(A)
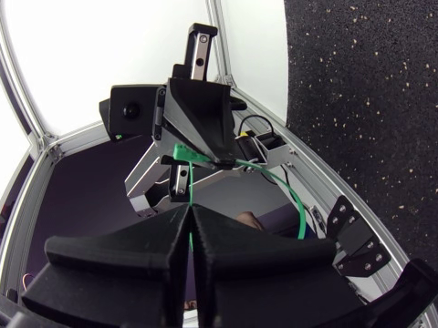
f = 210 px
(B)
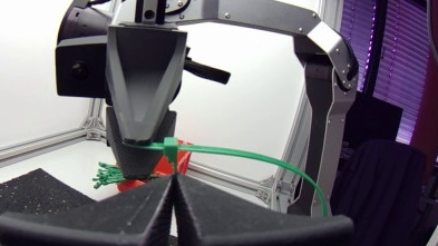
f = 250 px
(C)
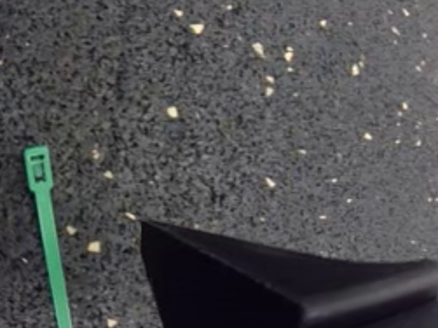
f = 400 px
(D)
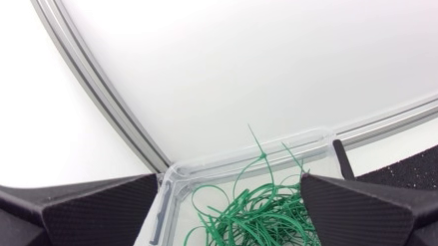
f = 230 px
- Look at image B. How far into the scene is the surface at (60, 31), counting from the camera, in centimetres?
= 19.9
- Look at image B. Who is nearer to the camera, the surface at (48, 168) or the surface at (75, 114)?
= surface at (48, 168)
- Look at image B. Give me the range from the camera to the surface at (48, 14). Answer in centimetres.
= 53.7
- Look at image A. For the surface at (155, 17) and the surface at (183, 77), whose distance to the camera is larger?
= surface at (155, 17)
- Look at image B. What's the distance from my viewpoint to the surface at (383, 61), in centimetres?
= 220.6
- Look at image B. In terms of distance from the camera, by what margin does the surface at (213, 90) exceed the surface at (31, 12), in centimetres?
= 34.1
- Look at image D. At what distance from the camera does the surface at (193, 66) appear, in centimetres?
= 41.1
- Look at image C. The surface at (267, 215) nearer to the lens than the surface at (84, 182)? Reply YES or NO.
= NO
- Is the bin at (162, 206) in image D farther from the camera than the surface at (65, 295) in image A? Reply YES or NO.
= YES
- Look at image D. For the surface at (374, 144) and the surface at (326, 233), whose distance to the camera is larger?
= surface at (374, 144)
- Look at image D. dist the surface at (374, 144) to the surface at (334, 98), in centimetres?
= 14.6
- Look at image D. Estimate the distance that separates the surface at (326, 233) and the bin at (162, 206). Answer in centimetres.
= 32.1
